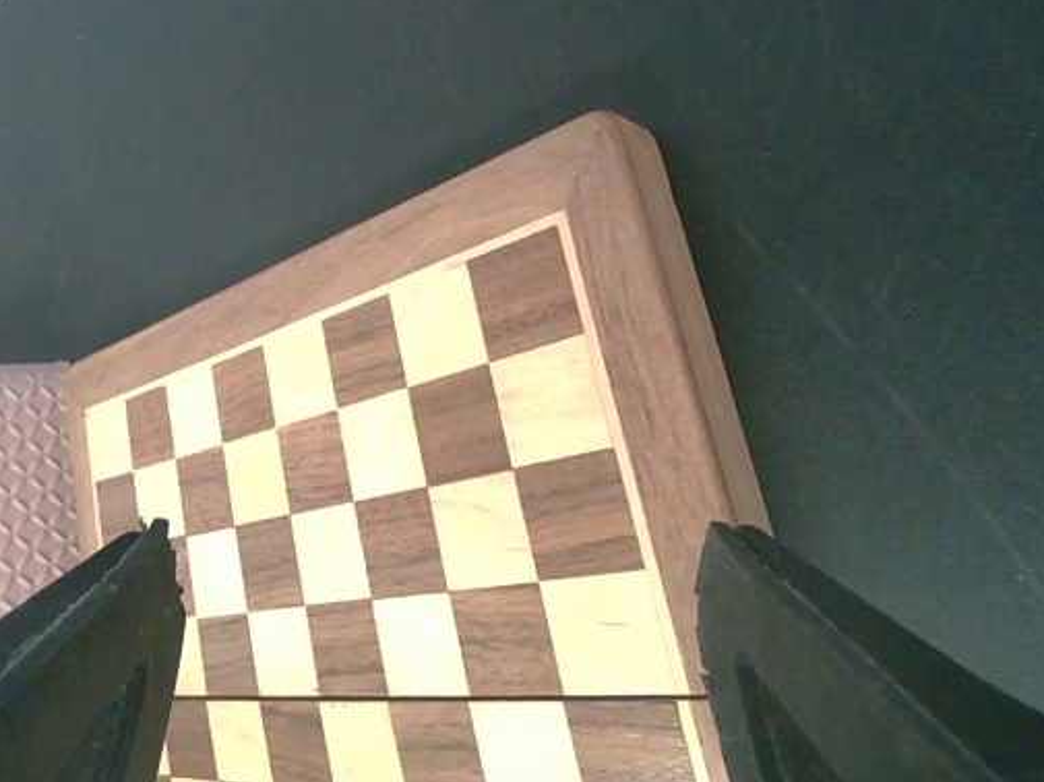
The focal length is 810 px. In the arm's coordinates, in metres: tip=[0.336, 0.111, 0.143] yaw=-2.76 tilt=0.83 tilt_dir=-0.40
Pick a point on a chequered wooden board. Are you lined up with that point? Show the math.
Chequered wooden board: pixel (389, 483)
Spot straight below the gripper: (753, 467)
Offset right in the picture: about -0.105 m
Offset up in the picture: about -0.011 m
Picture right, in the arm's axes = (cos(yaw), sin(yaw)) = (cos(-2.76), sin(-2.76)) = (-0.928, -0.372)
Picture up, in the arm's axes = (-sin(yaw), cos(yaw)) = (0.372, -0.928)
Move = offset right * picture right + offset up * picture up = -0.105 * (-0.928, -0.372) + (-0.011) * (0.372, -0.928) = (0.093, 0.049) m
New position = tip + move = (0.336, 0.111) + (0.093, 0.049) = (0.429, 0.160) m
Length of the move = sqrt(0.093^2 + 0.049^2) = 0.105 m
Lined up (within 0.02 m)? 0.105 >= 0.02, so no
